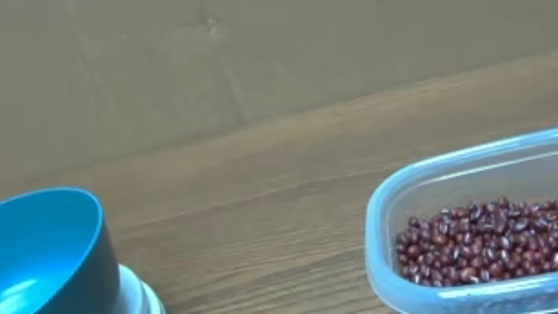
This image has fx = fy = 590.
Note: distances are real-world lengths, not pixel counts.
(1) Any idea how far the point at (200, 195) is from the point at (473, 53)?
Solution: about 12.1 in
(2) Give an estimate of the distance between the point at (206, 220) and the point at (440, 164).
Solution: about 9.4 in
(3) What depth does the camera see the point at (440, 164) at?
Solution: about 13.2 in
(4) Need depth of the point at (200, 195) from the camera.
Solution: about 21.8 in
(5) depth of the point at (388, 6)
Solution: about 22.8 in
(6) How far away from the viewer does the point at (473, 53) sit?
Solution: about 23.2 in
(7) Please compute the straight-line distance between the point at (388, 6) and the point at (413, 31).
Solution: about 1.5 in
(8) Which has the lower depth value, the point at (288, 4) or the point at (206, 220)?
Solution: the point at (206, 220)
